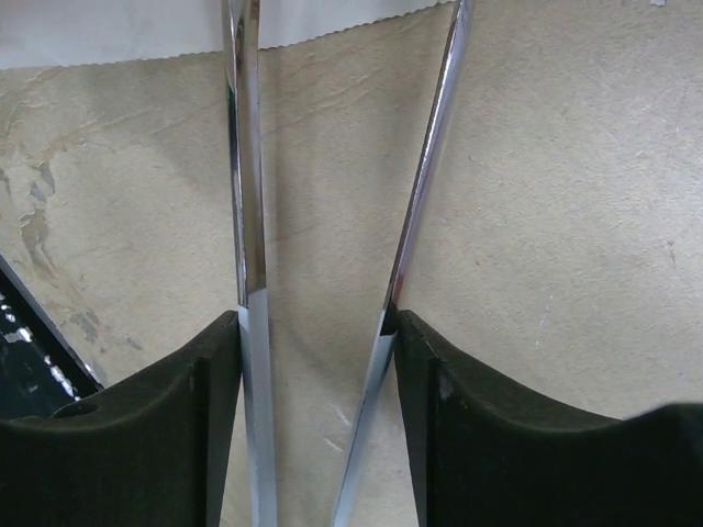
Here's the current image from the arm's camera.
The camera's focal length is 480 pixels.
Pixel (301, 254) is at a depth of 6.0 inches.
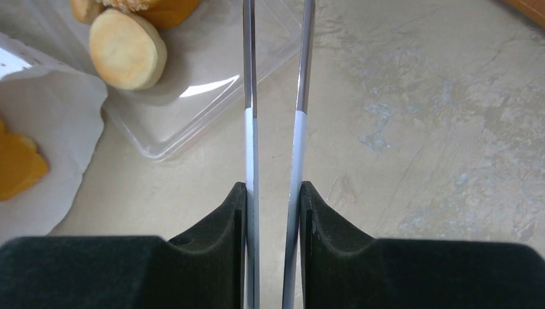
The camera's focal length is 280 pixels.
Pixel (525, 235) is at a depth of 12.5 inches.
